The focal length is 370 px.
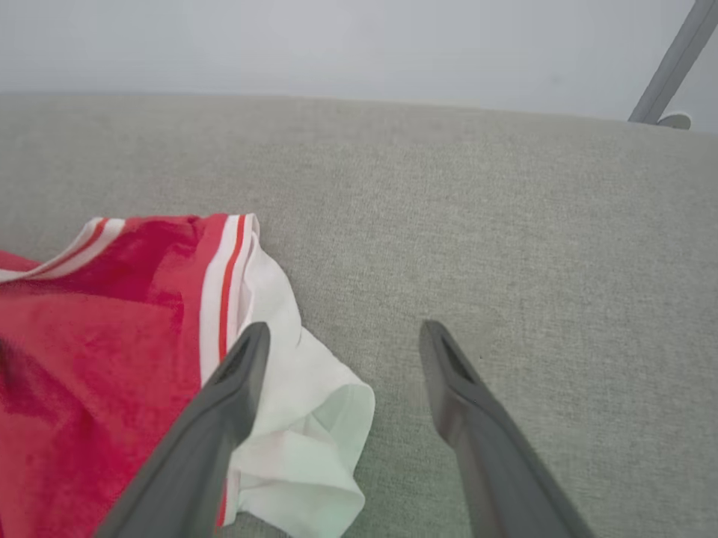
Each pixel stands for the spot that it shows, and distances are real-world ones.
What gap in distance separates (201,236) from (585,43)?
47.7cm

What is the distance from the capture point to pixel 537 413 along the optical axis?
7.03 inches

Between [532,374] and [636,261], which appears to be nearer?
[532,374]

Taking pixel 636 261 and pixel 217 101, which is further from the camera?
pixel 217 101

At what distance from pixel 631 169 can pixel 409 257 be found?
0.196 m

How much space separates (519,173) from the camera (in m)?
0.279

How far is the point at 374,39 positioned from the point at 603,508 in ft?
1.579

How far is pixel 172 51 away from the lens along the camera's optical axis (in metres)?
0.475

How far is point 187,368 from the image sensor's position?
0.153 meters

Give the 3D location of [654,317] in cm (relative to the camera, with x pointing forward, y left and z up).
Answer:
(20.9, -16.1, -2.6)

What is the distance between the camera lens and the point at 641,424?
17.6cm

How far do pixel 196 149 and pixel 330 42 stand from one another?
10.17 inches

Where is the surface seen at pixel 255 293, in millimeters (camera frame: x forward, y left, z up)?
(167, 47, -11)

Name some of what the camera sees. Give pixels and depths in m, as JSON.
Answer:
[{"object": "slanted grey pole", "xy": [680, 59], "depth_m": 0.443}]

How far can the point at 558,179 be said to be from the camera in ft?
0.903

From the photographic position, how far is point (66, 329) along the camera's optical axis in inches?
6.13

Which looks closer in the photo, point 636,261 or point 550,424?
point 550,424

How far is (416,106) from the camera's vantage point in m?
0.348
